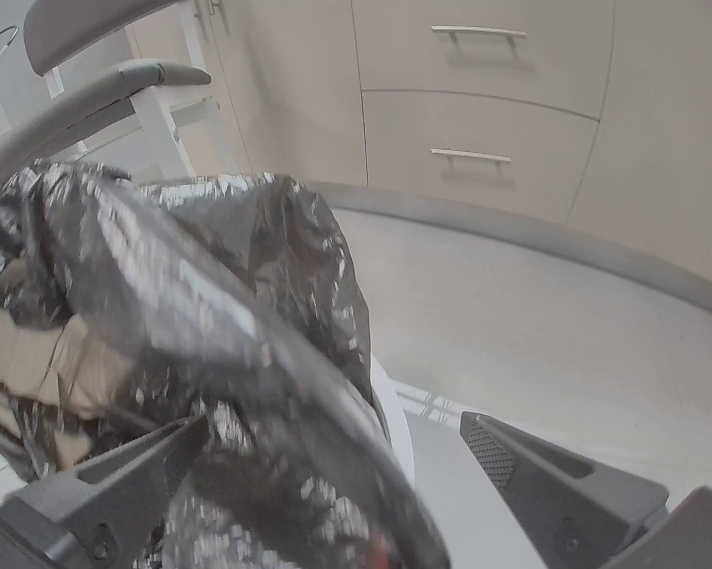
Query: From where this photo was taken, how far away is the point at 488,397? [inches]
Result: 14.6
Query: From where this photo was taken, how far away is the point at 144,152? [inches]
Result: 7.7
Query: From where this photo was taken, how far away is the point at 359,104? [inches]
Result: 19.4
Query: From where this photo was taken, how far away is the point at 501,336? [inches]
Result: 17.6
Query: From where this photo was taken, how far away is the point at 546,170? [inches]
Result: 16.9
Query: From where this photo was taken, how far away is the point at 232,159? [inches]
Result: 21.4
